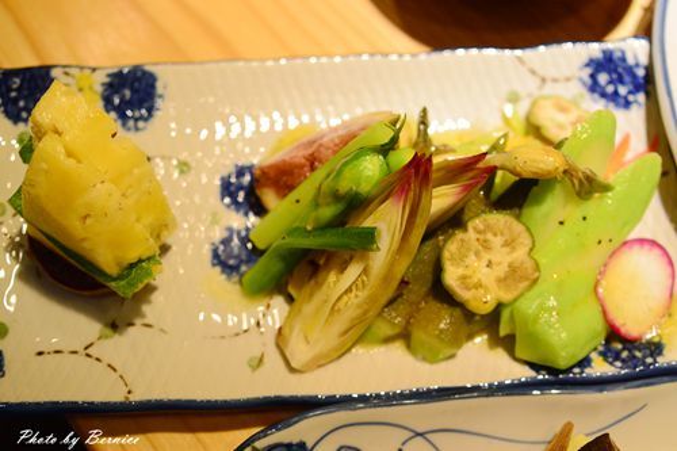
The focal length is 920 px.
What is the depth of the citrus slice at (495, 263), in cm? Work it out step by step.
Opposite edges: (486, 213), (486, 314)
True size ≈ 4.0 cm
Apparent size = 314 − 213 = 101 px
Depth = focal length × true size ÷ apparent size = 920 × 4.0 ÷ 101 = 36.4 cm
